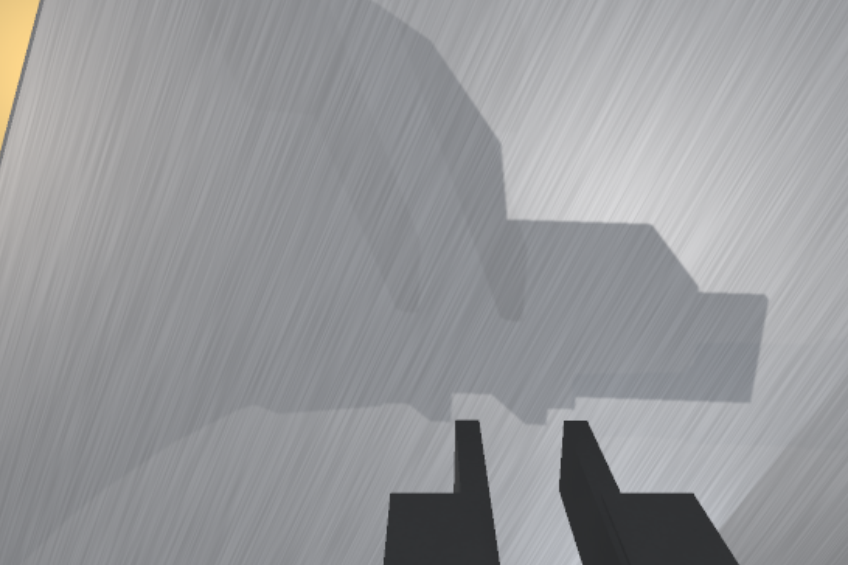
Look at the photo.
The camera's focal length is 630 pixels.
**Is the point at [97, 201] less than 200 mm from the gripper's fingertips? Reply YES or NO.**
YES

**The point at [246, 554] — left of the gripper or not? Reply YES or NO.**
YES

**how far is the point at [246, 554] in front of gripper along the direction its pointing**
It's 2.1 cm.

